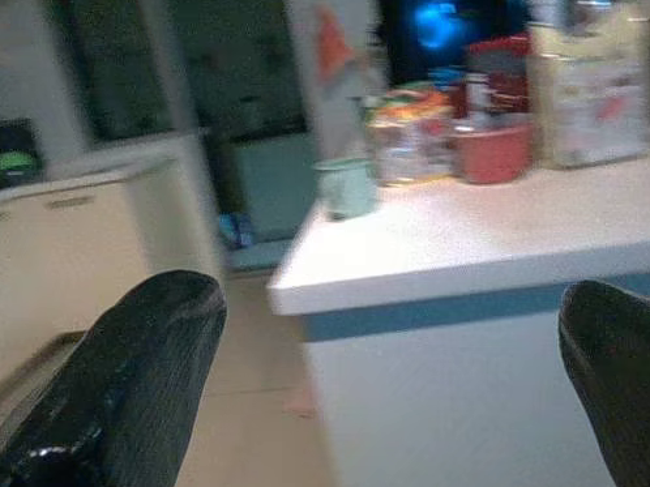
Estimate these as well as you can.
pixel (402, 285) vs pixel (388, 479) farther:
pixel (388, 479)
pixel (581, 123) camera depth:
29.9 inches
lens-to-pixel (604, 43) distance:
28.8 inches
